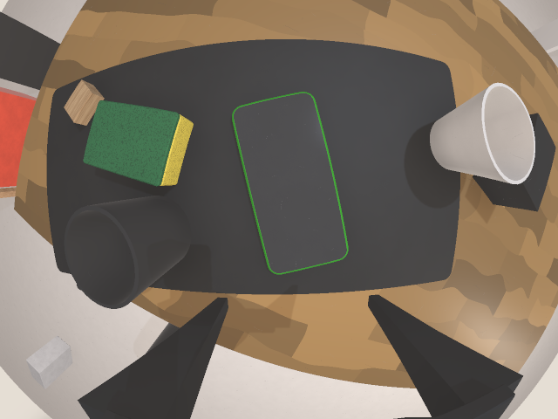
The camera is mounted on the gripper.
Input: From where the camera is, is the surface at (425, 22) the more distant one compared to the cup at (504, 135)? (Y/N)
Output: Y
Input: The block at (535, 181) — depth in millimetres?
Output: 142 mm
Input: Depth estimate for the sponge at (138, 142), please. [millimetres]
Output: 175 mm
Input: Report the depth value at the surface at (339, 175). [millimetres]
Output: 217 mm
Input: Give an estimate of the distance between the cup at (504, 135) and the surface at (535, 202). [millimetres]
Output: 77 mm
Input: What is the distance between the camera and the surface at (535, 202) in millimetres?
Output: 144 mm
Input: Verify: the surface at (19, 291) has smaller depth from the camera than the phone at (290, 182). (Y/N)
Output: N
